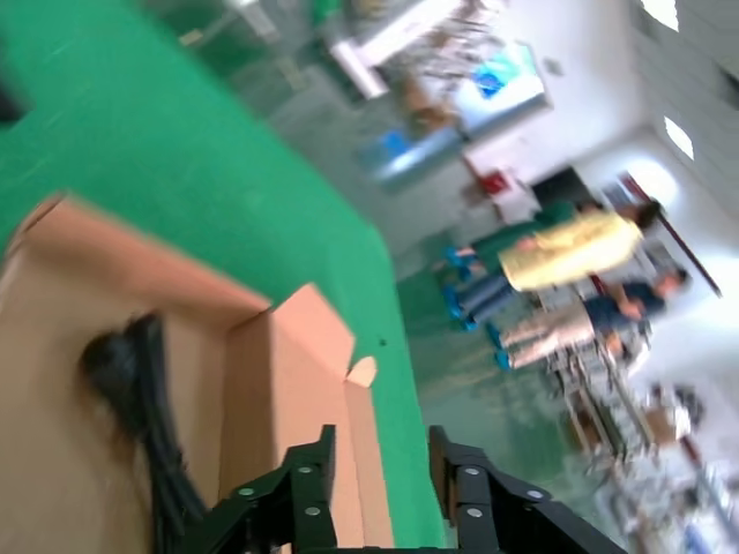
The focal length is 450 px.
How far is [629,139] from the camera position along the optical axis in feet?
17.66

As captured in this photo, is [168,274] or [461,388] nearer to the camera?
[168,274]

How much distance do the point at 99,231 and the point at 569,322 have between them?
10.974 ft

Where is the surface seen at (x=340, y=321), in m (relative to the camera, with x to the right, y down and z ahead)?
(-0.033, 0.045, 0.480)

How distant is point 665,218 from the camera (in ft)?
16.80

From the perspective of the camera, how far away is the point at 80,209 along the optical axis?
0.874 ft

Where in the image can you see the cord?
(140, 394)

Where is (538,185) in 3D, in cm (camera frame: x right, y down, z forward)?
(208.7, -117.2, 563.8)

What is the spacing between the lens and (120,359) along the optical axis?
0.28m

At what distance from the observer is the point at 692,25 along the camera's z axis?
381.8 centimetres

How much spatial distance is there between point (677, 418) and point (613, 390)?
23.68 inches

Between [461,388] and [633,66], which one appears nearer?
[461,388]

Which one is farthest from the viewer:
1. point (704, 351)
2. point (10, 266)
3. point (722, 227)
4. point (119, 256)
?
point (722, 227)

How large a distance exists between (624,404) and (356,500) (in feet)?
15.15

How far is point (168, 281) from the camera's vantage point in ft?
1.07

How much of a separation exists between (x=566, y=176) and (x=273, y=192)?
18.689 ft

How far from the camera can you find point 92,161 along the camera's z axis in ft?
1.18

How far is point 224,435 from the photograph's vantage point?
1.116 ft
